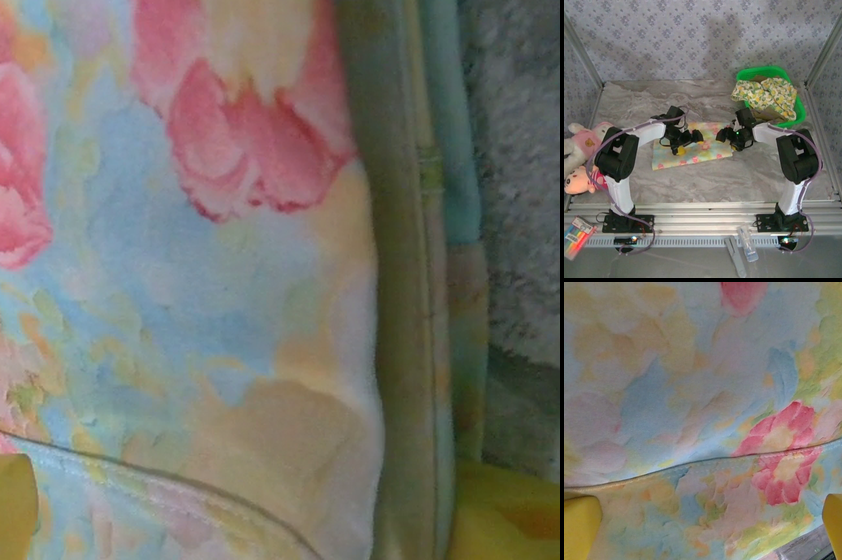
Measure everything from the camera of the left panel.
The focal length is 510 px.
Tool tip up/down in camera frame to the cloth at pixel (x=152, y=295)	up
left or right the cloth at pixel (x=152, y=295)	left
